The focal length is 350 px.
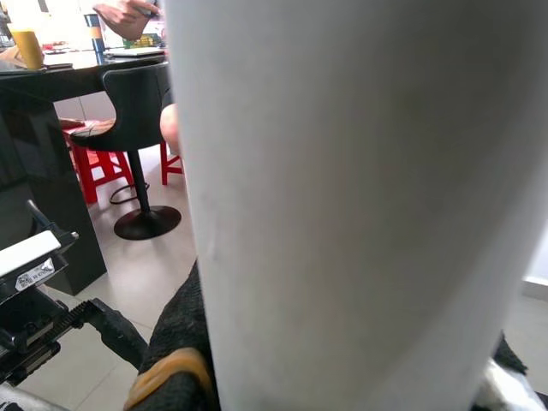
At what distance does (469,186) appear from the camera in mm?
46

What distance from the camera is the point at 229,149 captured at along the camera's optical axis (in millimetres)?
51

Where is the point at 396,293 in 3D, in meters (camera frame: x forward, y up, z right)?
(0.051, -0.013, 0.018)

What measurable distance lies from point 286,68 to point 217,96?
1.1 centimetres

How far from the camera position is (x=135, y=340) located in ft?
0.80

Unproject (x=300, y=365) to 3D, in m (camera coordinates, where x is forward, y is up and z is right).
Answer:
(0.057, -0.027, 0.004)

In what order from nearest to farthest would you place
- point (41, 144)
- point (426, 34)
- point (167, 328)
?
point (426, 34) < point (167, 328) < point (41, 144)

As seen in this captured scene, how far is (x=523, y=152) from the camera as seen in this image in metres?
0.05

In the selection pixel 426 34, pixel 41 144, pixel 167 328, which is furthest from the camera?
pixel 41 144

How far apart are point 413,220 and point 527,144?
0.02m

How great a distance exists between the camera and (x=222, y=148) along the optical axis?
0.05 meters

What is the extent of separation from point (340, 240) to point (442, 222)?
0.01 metres

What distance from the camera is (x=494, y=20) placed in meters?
0.04

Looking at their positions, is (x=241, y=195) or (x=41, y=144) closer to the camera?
(x=241, y=195)

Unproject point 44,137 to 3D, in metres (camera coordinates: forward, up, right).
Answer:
(1.060, 0.208, -0.724)

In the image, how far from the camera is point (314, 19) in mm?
41

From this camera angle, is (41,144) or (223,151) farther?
(41,144)

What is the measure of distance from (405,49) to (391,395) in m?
0.05

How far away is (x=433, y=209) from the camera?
0.154 ft

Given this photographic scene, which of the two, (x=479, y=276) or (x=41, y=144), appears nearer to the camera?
(x=479, y=276)

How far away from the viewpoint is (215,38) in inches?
1.85
